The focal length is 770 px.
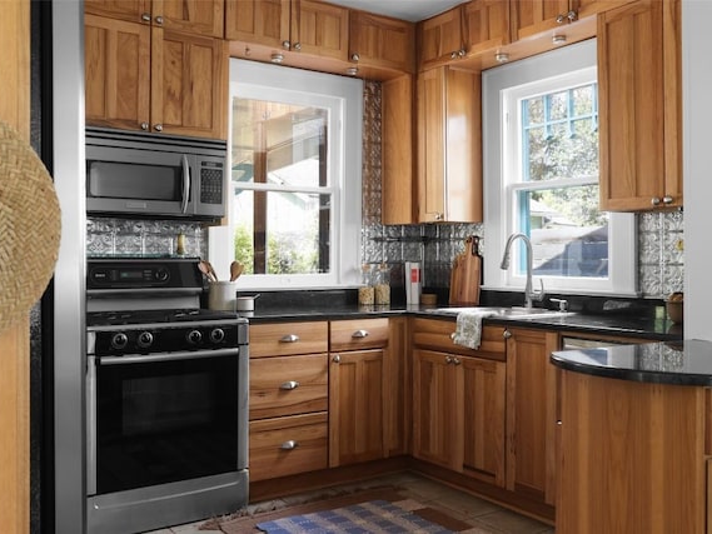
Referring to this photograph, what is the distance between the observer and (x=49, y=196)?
1.47m

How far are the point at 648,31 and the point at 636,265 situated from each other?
1098mm

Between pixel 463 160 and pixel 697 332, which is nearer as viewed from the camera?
pixel 697 332

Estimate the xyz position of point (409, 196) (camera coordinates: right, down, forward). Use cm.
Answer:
(32, -41, 453)

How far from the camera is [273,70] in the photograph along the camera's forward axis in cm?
433

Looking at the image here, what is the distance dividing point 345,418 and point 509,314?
0.98 meters

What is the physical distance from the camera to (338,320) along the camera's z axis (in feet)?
12.7

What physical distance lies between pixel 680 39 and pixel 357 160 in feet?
6.81

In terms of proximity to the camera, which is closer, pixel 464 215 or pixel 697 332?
pixel 697 332

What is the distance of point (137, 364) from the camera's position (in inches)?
127

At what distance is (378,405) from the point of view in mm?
4019

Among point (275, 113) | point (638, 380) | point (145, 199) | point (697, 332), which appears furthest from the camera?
point (275, 113)

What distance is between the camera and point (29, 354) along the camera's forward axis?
154 cm

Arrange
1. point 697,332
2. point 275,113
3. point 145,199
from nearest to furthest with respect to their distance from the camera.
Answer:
point 697,332, point 145,199, point 275,113

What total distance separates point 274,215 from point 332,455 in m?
1.41

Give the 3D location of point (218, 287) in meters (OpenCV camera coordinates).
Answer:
(-0.69, 0.10, 3.84)

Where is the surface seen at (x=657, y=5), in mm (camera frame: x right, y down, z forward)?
(1252, -1086, 3169)

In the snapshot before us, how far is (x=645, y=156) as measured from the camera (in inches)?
127

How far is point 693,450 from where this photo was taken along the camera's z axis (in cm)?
196

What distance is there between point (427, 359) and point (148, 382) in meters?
1.45

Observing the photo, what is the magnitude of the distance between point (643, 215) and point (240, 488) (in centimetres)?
229

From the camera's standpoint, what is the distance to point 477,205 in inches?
177

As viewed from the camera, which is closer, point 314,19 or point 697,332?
point 697,332
